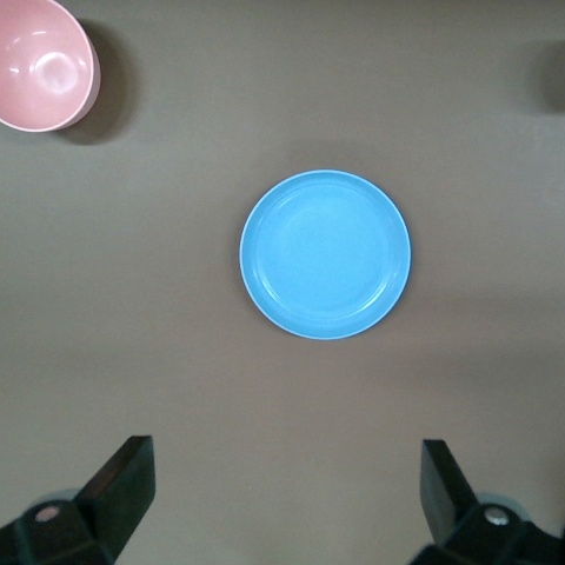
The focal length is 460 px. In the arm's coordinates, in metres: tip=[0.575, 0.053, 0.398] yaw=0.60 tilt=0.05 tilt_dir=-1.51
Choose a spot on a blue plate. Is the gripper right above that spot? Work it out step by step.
Blue plate: pixel (325, 241)
Where the gripper would land: (317, 283)
Offset right in the picture ≈ 0.010 m
Offset up in the picture ≈ 0.050 m
Picture right, in the arm's axes = (cos(yaw), sin(yaw)) = (cos(0.60), sin(0.60)) = (0.825, 0.565)
Picture up, in the arm's axes = (-sin(yaw), cos(yaw)) = (-0.565, 0.825)
Move = offset right × picture right + offset up × picture up = 0.010 × (0.825, 0.565) + 0.050 × (-0.565, 0.825) = (-0.020, 0.047) m
New position = tip + move = (0.575, 0.053) + (-0.020, 0.047) = (0.555, 0.100) m
Length of the move = √((-0.020)² + 0.047²) = 0.051 m
Lined up (within 0.02 m)? 0.051 ≥ 0.02, so no
